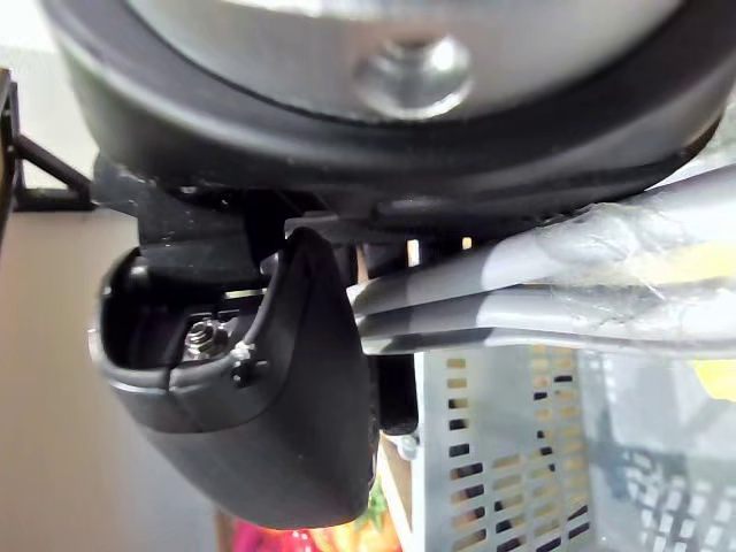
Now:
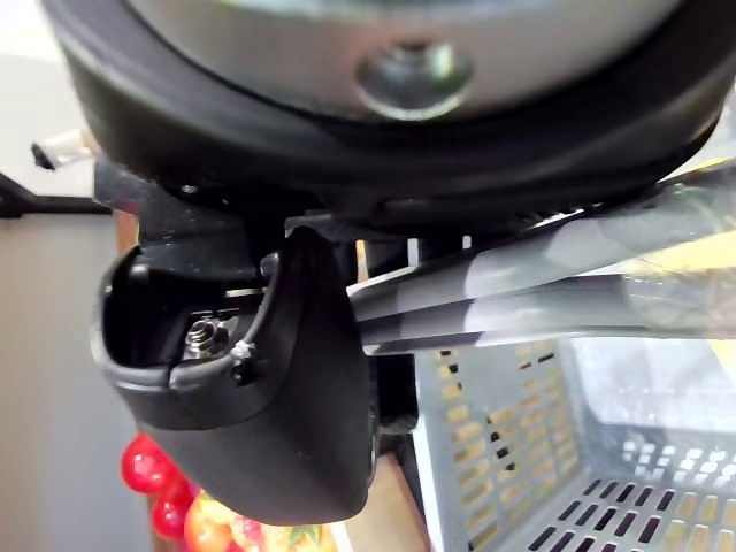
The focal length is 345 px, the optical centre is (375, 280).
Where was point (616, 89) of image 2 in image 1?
on the gripper
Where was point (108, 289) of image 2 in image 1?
on the gripper
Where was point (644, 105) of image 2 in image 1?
on the gripper
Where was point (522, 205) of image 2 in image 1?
on the gripper
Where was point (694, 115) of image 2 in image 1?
on the gripper
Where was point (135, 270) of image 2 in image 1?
on the gripper
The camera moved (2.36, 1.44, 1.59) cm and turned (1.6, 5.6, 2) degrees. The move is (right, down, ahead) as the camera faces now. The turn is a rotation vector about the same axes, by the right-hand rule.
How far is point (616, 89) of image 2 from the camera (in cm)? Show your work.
Match in image 1: it moves with the camera, so can't triangulate
Depth by eye ≈ 4.6 cm
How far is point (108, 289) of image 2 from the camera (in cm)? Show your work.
Match in image 1: it moves with the camera, so can't triangulate
Depth by eye ≈ 6.2 cm
